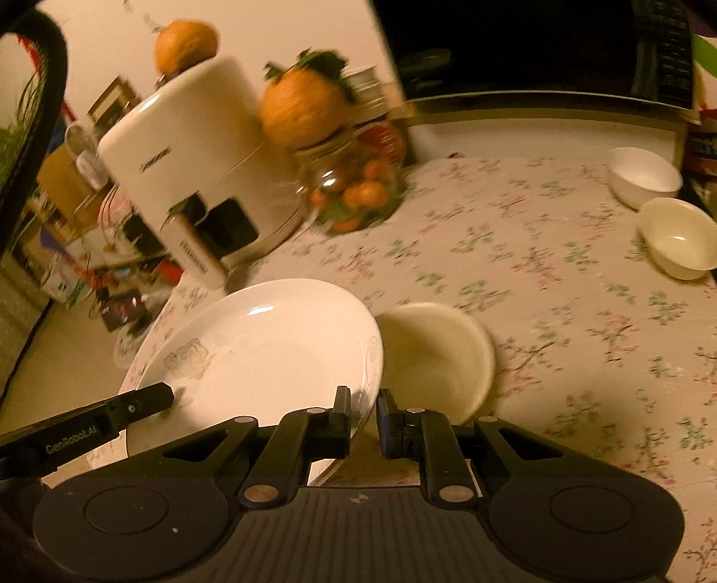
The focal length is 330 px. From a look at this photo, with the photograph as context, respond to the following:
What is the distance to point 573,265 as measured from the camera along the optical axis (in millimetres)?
286

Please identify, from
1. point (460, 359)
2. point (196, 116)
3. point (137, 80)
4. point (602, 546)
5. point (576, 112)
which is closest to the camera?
point (602, 546)

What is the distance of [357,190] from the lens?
0.40 m

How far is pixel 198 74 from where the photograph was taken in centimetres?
28.0

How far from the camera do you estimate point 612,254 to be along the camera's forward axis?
275 millimetres

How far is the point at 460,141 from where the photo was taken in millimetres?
453

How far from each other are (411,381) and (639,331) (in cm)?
21.7

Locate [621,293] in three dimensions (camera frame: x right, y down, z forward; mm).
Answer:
(250, -22, 247)

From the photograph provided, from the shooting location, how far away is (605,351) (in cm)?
22.5

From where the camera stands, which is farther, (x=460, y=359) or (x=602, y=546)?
(x=460, y=359)

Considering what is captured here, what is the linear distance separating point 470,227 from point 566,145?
0.790 feet

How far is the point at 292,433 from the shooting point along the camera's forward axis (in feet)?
0.27

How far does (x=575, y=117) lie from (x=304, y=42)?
58.6 cm

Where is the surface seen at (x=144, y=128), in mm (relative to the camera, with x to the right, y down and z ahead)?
(-258, -223, 284)

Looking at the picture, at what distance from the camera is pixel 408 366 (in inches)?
11.01

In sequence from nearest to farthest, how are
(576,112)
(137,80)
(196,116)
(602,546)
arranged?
(602,546), (196,116), (576,112), (137,80)

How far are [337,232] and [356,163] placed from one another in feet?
0.30

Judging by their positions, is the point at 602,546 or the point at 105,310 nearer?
the point at 602,546

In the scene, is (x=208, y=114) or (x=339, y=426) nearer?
(x=339, y=426)

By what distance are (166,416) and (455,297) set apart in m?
0.27

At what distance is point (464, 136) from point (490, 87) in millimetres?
115

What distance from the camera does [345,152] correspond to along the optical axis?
1.203 feet

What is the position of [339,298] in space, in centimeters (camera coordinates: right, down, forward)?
(-1.2, -1.0, 18.6)
